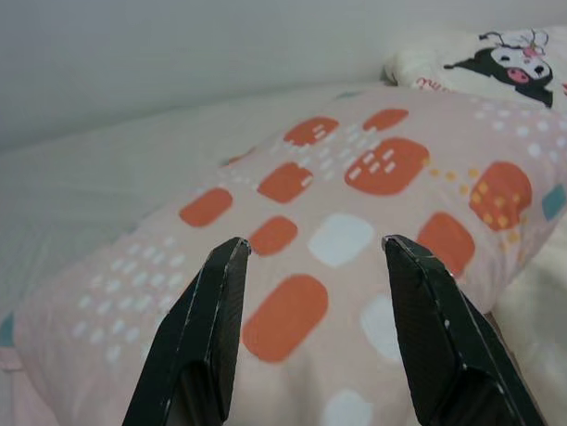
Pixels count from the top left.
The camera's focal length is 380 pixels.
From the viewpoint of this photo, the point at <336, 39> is 0.827 meters away.
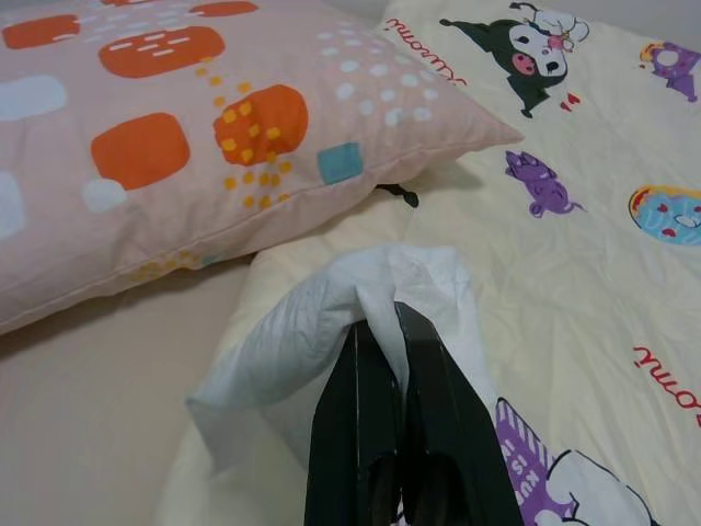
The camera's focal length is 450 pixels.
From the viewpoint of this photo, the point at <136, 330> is 0.363 meters away.
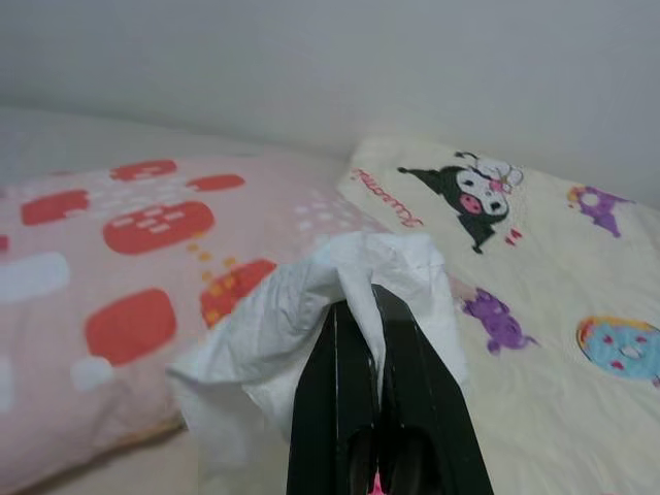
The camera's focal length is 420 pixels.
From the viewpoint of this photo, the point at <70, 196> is 0.404 meters away.
